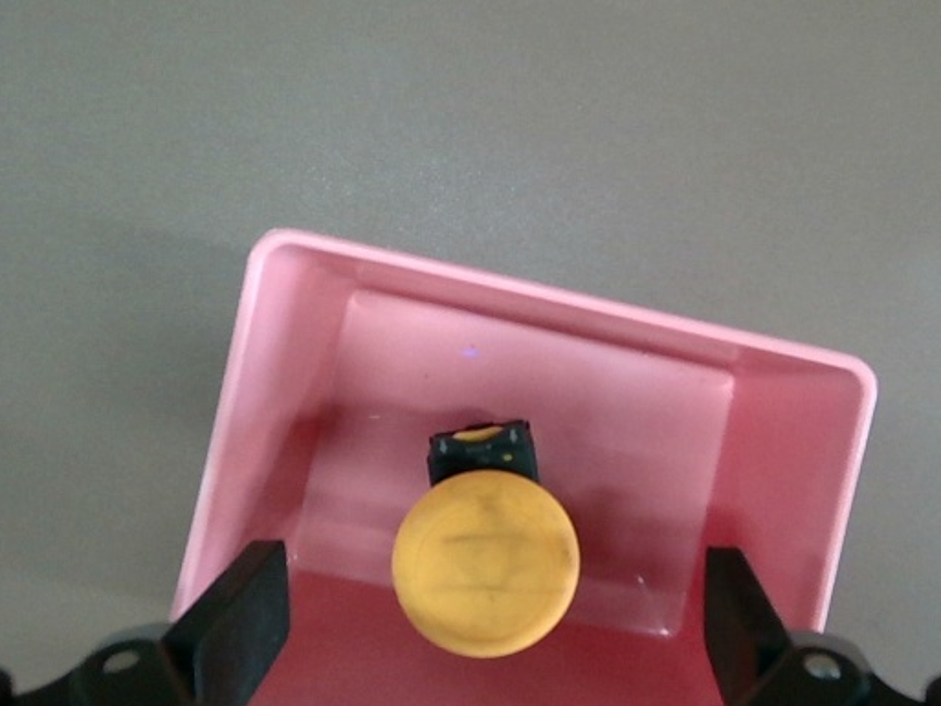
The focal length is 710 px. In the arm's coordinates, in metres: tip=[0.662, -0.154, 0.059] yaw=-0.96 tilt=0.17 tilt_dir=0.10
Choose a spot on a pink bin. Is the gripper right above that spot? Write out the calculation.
Pink bin: at (688, 435)
Going straight down, the gripper lands at: (502, 563)
Gap right in the image ≈ 0.061 m
Gap up in the image ≈ 0.019 m
Image right, in the arm's axes = (cos(yaw), sin(yaw)) = (cos(-0.96), sin(-0.96)) = (0.574, -0.819)
Image up, in the arm's axes = (-sin(yaw), cos(yaw)) = (0.819, 0.574)
Move = gap right × image right + gap up × image up = 0.061 × (0.574, -0.819) + 0.019 × (0.819, 0.574) = (0.051, -0.039) m
Goal = tip + move = (0.662, -0.154) + (0.051, -0.039) = (0.713, -0.193) m
Length of the move = √(0.051² + (-0.039)²) = 0.064 m
Lined up (within 0.02 m)? 0.064 ≥ 0.02, so no
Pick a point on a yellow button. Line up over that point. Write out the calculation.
Yellow button: at (485, 567)
Going straight down, the gripper lands at: (502, 563)
Gap right in the image ≈ -0.005 m
Gap up in the image ≈ 0.006 m
Image right, in the arm's axes = (cos(yaw), sin(yaw)) = (cos(-0.96), sin(-0.96)) = (0.574, -0.819)
Image up, in the arm's axes = (-sin(yaw), cos(yaw)) = (0.819, 0.574)
Move = gap right × image right + gap up × image up = -0.005 × (0.574, -0.819) + 0.006 × (0.819, 0.574) = (0.002, 0.008) m
Goal = tip + move = (0.662, -0.154) + (0.002, 0.008) = (0.664, -0.146) m
Length of the move = √(0.002² + 0.008²) = 0.008 m
Lined up before the move (within 0.02 m)? 0.008 < 0.02, so yes
